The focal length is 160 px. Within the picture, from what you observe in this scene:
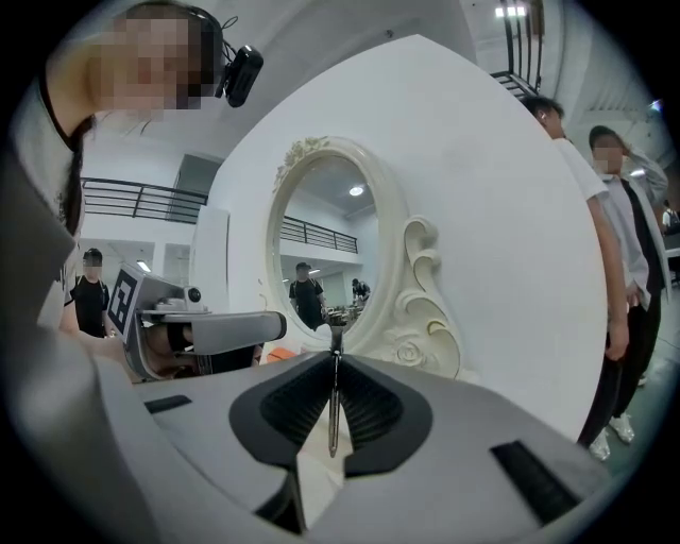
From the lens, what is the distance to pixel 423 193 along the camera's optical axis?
26.8cm

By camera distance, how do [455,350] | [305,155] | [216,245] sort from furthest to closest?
[216,245]
[305,155]
[455,350]

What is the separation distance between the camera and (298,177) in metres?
0.50

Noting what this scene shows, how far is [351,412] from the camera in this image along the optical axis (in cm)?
8.3

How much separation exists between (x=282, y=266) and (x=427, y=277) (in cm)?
48.7

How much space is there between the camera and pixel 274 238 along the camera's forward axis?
1.863 feet

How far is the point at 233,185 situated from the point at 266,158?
0.69m

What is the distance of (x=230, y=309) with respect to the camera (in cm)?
98.4

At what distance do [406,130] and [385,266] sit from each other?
32.1 centimetres

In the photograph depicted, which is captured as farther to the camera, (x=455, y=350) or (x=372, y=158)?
(x=372, y=158)

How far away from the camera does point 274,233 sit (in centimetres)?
56.6

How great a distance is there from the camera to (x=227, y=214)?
1.10 metres

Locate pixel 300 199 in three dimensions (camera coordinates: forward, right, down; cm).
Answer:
(52.1, -14.1, -24.8)

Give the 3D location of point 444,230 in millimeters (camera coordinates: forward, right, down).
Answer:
(246, 180, -71)

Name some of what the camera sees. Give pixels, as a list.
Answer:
- thin metal stick (334, 410)

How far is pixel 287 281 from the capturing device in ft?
1.81

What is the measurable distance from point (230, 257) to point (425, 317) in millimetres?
1222

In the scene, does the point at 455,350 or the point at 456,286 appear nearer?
the point at 455,350
